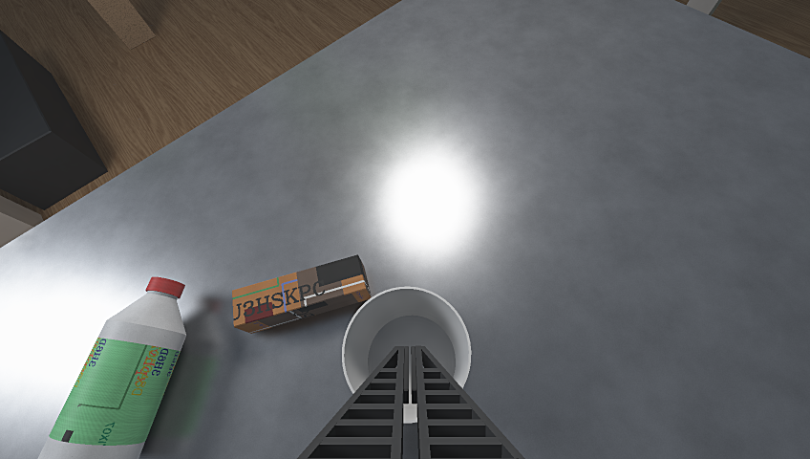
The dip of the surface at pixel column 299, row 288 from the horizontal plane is 0°.
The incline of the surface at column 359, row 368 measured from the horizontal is 84°.
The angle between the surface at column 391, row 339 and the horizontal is 0°.
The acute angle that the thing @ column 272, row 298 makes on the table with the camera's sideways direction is 15°.
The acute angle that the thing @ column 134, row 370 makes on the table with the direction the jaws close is 82°.
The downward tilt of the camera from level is 64°.
